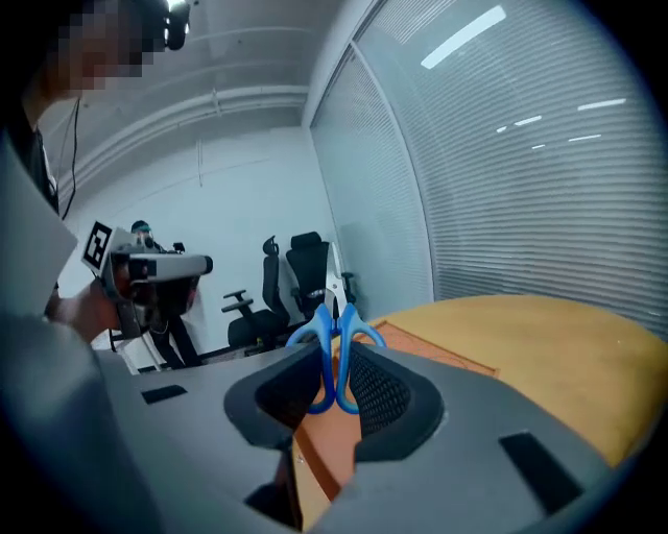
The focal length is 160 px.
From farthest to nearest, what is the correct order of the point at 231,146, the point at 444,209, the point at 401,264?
1. the point at 231,146
2. the point at 401,264
3. the point at 444,209

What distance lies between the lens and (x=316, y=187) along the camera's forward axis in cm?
179.0

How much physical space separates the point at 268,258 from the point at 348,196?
0.93m

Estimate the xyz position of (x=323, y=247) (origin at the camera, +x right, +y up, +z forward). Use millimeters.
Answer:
(-138, 209, 1785)

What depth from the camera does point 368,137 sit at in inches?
32.45

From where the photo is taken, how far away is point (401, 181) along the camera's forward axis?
0.75 m

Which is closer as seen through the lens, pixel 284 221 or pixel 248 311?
pixel 248 311

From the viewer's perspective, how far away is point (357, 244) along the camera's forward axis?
1.39 meters

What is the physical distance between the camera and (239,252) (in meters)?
1.56

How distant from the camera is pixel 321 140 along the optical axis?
135.8 centimetres

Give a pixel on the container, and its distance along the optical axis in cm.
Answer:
(432, 352), 22.6 cm

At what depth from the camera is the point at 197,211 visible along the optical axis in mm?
1348

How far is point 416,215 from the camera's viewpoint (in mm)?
739

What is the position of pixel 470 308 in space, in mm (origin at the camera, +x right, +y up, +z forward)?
(428, -134, 402)

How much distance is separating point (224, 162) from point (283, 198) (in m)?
0.84

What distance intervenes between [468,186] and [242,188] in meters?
1.95

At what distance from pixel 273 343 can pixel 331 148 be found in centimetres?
188.8

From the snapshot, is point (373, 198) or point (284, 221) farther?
point (284, 221)
